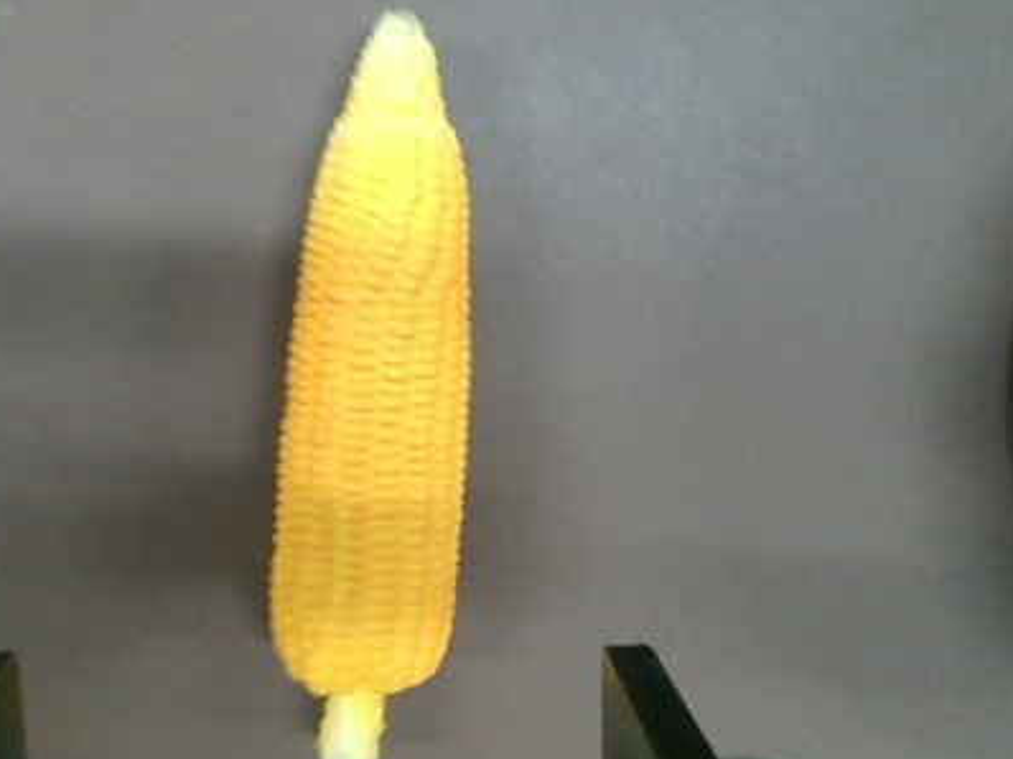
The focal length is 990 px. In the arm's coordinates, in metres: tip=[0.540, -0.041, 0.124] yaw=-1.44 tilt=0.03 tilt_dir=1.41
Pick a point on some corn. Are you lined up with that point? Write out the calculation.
Corn: at (377, 390)
Spot straight below the gripper: (342, 521)
Gap right in the image ≈ 0.009 m
Gap up in the image ≈ 0.031 m
Image right, in the arm's axes = (cos(yaw), sin(yaw)) = (cos(-1.44), sin(-1.44)) = (0.130, -0.991)
Image up, in the arm's axes = (-sin(yaw), cos(yaw)) = (0.991, 0.130)
Move = gap right · image right + gap up · image up = 0.009 · (0.130, -0.991) + 0.031 · (0.991, 0.130) = (0.032, -0.005) m
New position = tip + move = (0.540, -0.041) + (0.032, -0.005) = (0.572, -0.046) m
Length of the move = √(0.032² + (-0.005)²) = 0.032 m
Lined up (within 0.02 m)? 0.032 ≥ 0.02, so no
